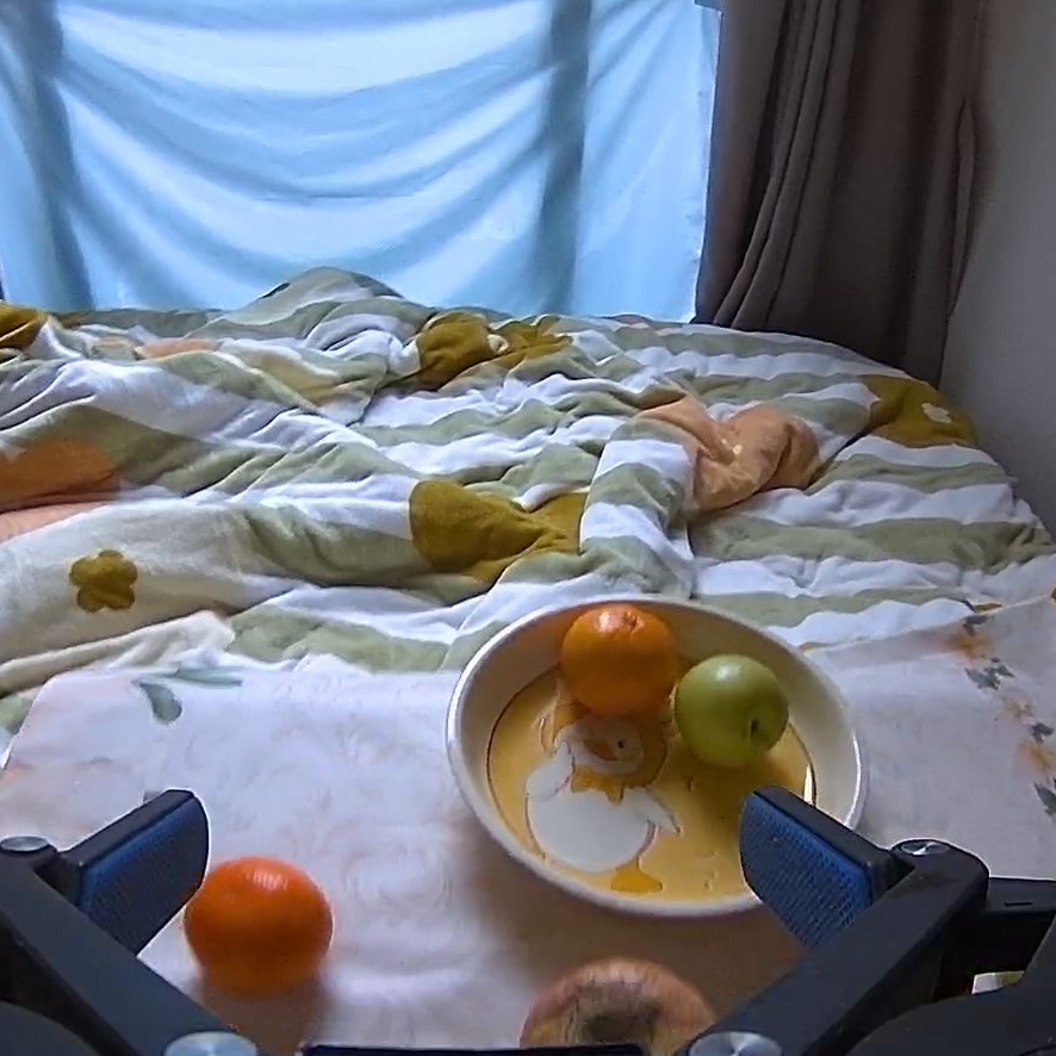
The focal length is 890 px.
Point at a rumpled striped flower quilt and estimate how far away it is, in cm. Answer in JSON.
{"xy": [116, 505], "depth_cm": 83.3}
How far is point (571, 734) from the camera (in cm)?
43.4
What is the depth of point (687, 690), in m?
0.41
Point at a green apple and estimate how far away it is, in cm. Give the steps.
Position in the image: (730, 710)
Opposite edges: (731, 654), (731, 770)
Span in the image = 770 - 654 = 116 px
Real span ≈ 5.4 cm
Depth = focal length * real span / span in the image = 890 * 5.4 / 116 = 41.4 cm
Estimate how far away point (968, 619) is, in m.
0.51
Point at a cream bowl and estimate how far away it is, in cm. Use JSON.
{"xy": [473, 720], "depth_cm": 41.5}
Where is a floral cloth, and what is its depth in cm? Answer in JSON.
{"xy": [354, 780], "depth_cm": 41.5}
